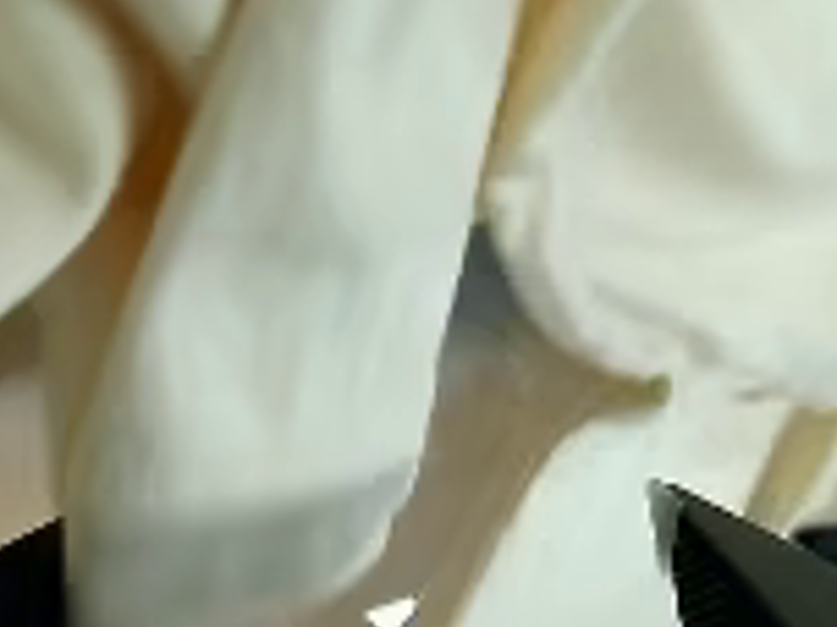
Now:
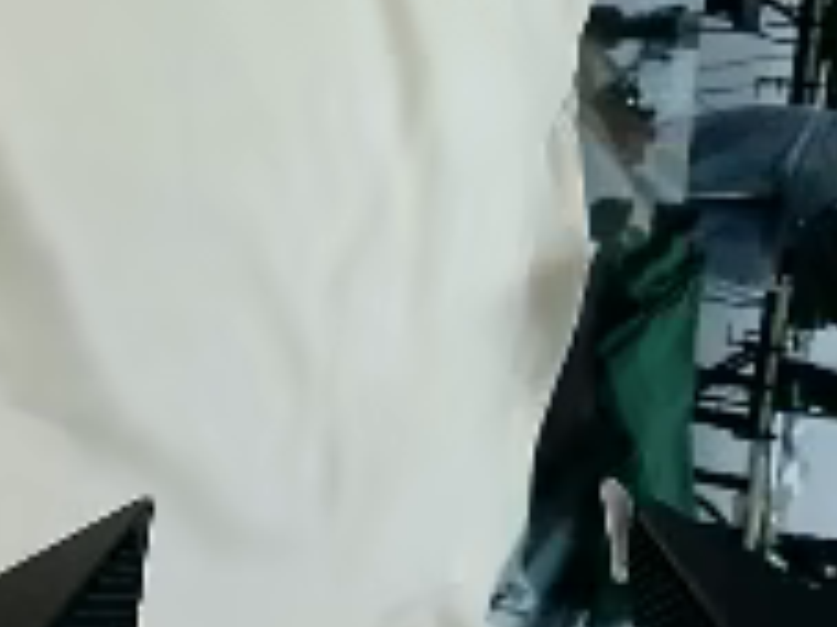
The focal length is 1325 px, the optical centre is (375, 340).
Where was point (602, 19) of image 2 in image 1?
out of view
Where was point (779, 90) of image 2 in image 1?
out of view
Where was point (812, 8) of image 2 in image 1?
out of view
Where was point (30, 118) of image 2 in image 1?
out of view
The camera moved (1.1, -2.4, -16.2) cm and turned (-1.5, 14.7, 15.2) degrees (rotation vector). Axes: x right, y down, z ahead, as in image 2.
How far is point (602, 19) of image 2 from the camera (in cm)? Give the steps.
In image 1: out of view, so can't triangulate
Depth by eye ≈ 81.9 cm
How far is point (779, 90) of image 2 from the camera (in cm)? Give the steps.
In image 1: out of view, so can't triangulate
Depth by eye ≈ 226.6 cm
